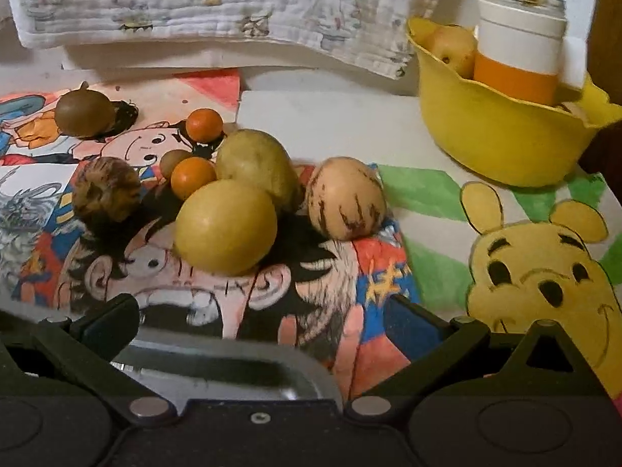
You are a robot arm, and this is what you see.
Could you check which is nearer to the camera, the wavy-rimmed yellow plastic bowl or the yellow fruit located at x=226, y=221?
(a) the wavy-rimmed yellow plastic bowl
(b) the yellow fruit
b
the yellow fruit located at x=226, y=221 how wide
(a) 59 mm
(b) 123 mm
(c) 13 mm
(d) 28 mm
a
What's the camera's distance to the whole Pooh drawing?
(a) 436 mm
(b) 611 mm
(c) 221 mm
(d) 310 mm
c
